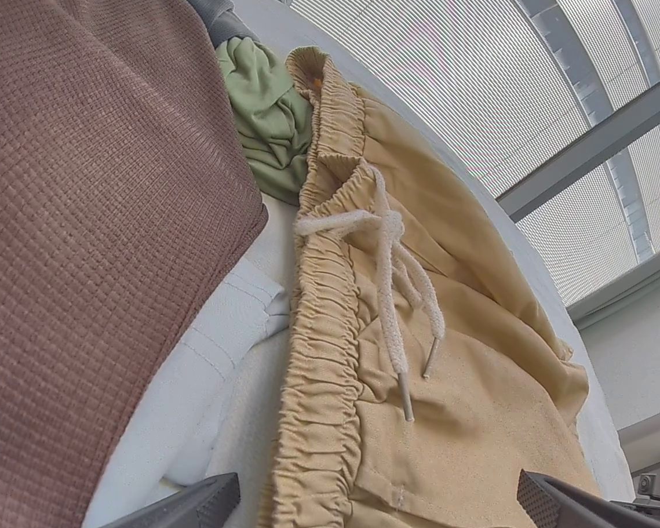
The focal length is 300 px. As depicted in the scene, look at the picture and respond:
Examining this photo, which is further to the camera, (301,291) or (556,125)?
(556,125)

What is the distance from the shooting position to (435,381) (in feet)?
0.443

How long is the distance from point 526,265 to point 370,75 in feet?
2.420

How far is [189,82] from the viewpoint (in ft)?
0.437

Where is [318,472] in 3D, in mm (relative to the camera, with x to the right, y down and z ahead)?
(-5, 63, 78)

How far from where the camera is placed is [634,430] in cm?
110.0

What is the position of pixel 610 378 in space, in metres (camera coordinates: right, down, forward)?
(1.768, 0.642, 1.299)

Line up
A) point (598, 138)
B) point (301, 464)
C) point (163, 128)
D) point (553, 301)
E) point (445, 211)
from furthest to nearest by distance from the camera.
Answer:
point (598, 138)
point (553, 301)
point (445, 211)
point (163, 128)
point (301, 464)

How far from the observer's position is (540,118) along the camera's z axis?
108.1cm

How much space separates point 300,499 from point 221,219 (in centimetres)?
10.1

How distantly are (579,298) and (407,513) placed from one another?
2192mm

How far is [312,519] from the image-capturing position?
67mm

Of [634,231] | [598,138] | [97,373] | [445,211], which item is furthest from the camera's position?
[634,231]

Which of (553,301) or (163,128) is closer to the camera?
(163,128)

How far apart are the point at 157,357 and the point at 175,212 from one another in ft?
0.152

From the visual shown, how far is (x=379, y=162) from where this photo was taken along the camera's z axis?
186 millimetres

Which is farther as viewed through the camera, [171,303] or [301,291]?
[301,291]

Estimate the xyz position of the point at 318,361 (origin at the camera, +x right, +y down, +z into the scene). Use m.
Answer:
(-0.005, 0.035, 0.105)

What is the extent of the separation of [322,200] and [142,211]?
100 millimetres

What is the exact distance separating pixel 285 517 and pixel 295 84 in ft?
0.788

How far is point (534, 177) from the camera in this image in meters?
1.257

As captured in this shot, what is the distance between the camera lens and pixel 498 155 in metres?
1.221

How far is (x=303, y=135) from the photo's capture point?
0.604ft
